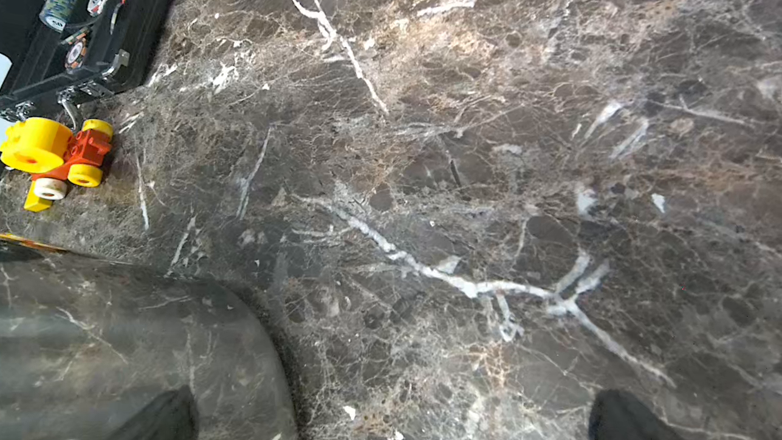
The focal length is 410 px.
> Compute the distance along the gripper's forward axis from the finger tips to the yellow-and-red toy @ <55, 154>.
Only counting the approach direction, the yellow-and-red toy @ <55, 154> is forward of the fingertip plane by 11.6 in.
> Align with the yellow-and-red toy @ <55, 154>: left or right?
The yellow-and-red toy @ <55, 154> lies to the gripper's left.
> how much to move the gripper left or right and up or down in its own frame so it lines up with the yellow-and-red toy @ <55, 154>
The sideways and vertical offset from the gripper's axis to the yellow-and-red toy @ <55, 154> is 12.8 in left and 2.9 in down.
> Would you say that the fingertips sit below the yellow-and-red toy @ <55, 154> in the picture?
Yes.
